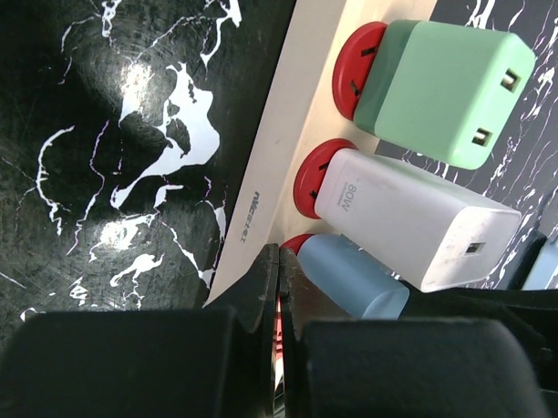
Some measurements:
depth of the green adapter @ (446, 87) (inches) = 4
range to the socket @ (296, 114) (inches) = 5
distance camera to the point at (171, 145) (inches) = 5
